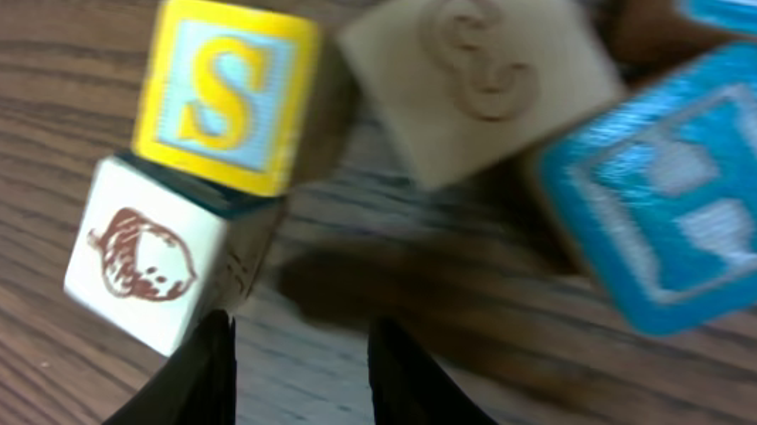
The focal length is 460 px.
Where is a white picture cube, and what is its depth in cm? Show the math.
Pixel: (479, 63)
Edges: (381, 118), (575, 6)
Span in pixels = √((575 - 381)² + (118 - 6)²) = 224 px
Real span ≈ 3.1 cm
Depth = focal length · real span / span in pixels = 460 · 3.1 / 224 = 6.4 cm
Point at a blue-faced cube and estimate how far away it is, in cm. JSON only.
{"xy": [652, 179], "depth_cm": 6.3}
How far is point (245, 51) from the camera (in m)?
0.078
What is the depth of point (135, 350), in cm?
12.7
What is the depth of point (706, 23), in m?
0.062
